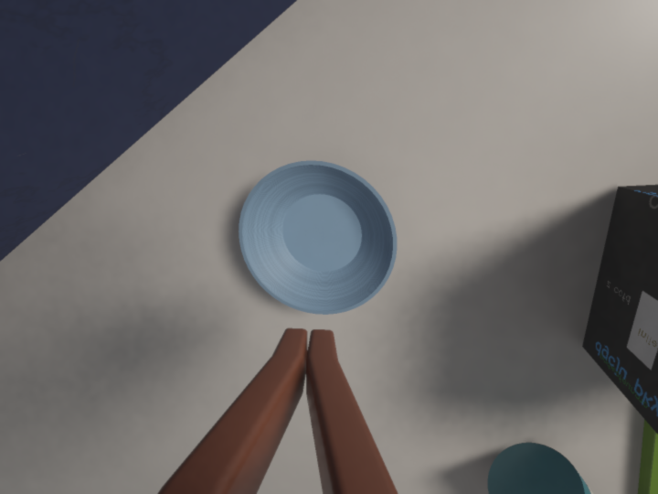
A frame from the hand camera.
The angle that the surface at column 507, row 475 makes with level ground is 90°.
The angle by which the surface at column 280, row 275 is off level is 43°.
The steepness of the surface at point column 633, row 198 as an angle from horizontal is 90°.
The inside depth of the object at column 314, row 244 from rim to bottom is 2 centimetres.
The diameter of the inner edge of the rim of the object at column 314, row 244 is 11 centimetres.
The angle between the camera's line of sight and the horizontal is 67°.
